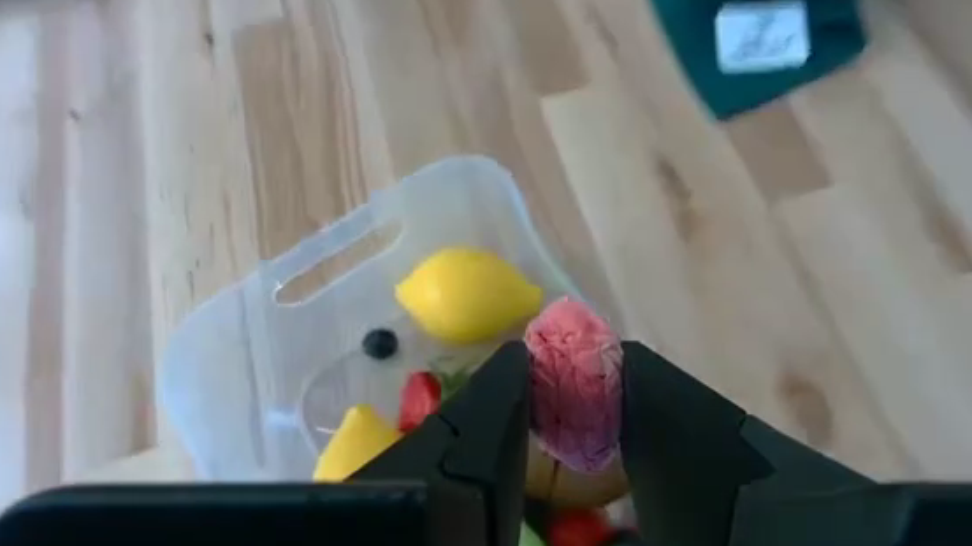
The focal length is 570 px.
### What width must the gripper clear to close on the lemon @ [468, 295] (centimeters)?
Roughly 4.4 cm.

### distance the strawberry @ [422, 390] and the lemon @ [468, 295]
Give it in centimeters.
Roughly 4.2 cm.

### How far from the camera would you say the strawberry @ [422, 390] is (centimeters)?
Roughly 22.9 cm.

